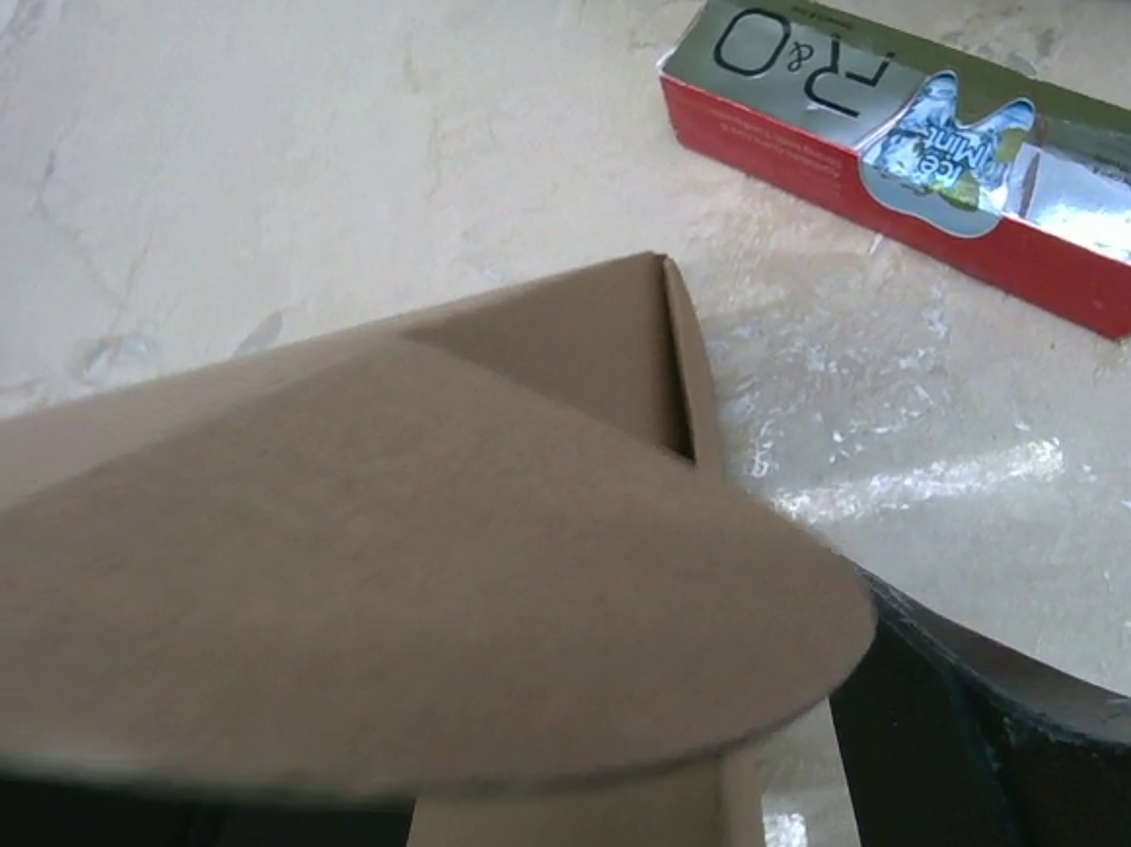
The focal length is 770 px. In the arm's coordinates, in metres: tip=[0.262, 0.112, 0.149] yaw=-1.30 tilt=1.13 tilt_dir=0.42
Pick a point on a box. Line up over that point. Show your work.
Box: at (1077, 203)
Where the gripper would land: (745, 611)
Error right in the image ≈ 0.111 m
Error up in the image ≈ 0.116 m
Image right, in the arm's axes = (cos(yaw), sin(yaw)) = (cos(-1.30), sin(-1.30)) = (0.267, -0.964)
Image up, in the arm's axes = (-sin(yaw), cos(yaw)) = (0.964, 0.267)
Move = error right * image right + error up * image up = 0.111 * (0.267, -0.964) + 0.116 * (0.964, 0.267) = (0.141, -0.076) m
Goal = tip + move = (0.262, 0.112) + (0.141, -0.076) = (0.403, 0.036) m
Distance to move = sqrt(0.141^2 + (-0.076)^2) = 0.160 m
Already lined up (within 0.02 m)? 0.160 >= 0.02, so no
